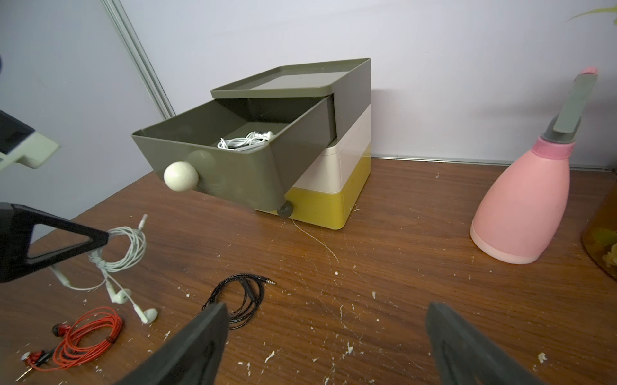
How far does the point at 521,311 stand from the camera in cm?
24.6

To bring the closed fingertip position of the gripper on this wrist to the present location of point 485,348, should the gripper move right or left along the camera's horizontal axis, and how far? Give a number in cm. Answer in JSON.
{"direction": "right", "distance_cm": 4.9}

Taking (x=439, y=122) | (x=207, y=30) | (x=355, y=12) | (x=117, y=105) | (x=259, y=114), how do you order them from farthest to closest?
(x=117, y=105), (x=207, y=30), (x=439, y=122), (x=355, y=12), (x=259, y=114)

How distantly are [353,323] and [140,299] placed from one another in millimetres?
321

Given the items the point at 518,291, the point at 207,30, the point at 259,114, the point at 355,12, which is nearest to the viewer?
the point at 518,291

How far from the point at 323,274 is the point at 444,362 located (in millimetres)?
245

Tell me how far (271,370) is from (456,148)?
529mm

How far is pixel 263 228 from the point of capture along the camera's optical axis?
1.373 feet

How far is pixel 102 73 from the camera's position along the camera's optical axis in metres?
0.586

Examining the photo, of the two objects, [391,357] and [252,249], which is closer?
[391,357]

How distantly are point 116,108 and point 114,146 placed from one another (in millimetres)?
101

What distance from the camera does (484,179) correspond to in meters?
0.438

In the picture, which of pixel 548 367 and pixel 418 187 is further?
pixel 418 187

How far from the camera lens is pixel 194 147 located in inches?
8.02

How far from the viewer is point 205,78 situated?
24.69 inches

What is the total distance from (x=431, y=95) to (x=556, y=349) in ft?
1.365

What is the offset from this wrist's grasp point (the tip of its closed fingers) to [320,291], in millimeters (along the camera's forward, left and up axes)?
(204, -2, -76)

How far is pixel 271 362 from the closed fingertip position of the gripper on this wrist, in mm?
198

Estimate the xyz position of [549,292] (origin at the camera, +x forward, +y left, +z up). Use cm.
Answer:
(25.7, -27.5, -11.1)

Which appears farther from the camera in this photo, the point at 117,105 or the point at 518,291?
the point at 117,105

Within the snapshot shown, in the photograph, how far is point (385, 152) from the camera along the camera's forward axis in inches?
21.92

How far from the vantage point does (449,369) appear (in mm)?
80

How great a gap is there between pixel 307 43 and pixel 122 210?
23.78 inches

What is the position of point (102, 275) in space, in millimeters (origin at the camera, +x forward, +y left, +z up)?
(381, 385, -135)

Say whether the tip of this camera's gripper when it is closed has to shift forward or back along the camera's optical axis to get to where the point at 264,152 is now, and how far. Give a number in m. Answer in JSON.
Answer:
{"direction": "forward", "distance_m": 0.085}

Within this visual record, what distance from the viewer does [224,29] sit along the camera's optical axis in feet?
1.741

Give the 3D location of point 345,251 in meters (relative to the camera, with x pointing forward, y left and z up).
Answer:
(0.346, -0.042, -0.086)
